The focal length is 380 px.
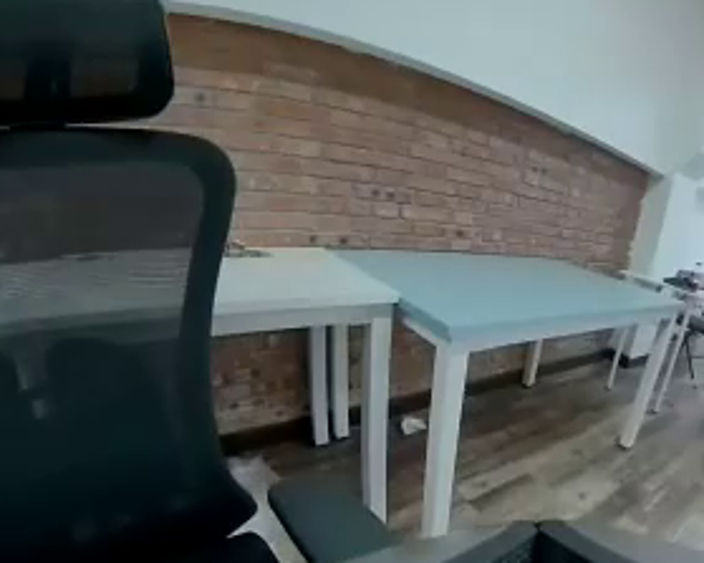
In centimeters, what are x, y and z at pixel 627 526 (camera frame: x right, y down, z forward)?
(86.0, 85.0, 88.9)

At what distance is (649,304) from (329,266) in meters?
1.04

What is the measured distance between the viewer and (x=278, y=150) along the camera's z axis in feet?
4.16

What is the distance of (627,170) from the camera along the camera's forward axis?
6.095 feet

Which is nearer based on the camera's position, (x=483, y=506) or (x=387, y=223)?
(x=483, y=506)

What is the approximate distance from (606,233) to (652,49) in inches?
44.09

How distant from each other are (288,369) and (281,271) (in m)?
0.56

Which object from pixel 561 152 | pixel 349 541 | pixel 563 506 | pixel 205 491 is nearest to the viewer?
pixel 349 541

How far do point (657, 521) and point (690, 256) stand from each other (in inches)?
85.06

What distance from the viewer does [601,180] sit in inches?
70.85

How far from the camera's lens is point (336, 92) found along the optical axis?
127.6 centimetres

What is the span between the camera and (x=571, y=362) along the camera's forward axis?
81.46 inches

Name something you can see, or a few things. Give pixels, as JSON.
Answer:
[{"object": "chair", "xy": [34, 354]}]

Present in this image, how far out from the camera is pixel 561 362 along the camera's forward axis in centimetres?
202.8

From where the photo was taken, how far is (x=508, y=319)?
73.8cm

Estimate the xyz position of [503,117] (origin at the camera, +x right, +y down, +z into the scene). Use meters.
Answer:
(0.588, -0.724, 1.504)

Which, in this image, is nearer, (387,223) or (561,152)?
(387,223)

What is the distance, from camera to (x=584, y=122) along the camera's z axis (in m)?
1.48
